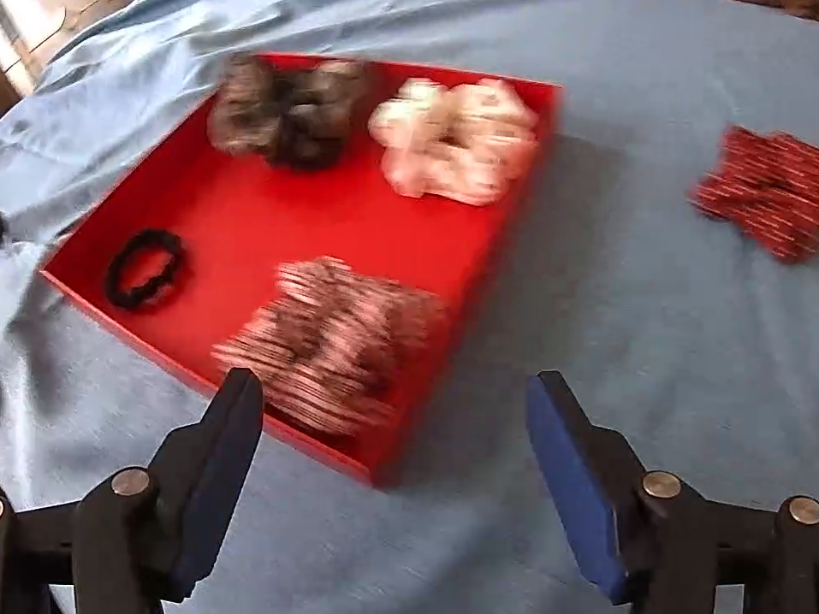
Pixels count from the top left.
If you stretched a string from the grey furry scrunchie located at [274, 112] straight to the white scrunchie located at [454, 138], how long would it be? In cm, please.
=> Around 11 centimetres, point to point.
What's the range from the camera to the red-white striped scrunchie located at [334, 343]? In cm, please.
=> 20 centimetres from the camera.
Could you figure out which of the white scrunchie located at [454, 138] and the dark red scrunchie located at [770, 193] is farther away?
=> Probably the white scrunchie.
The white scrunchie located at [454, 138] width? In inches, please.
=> I'd put it at 4 inches.
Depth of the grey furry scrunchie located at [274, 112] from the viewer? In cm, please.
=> The camera is 31 centimetres from the grey furry scrunchie located at [274, 112].
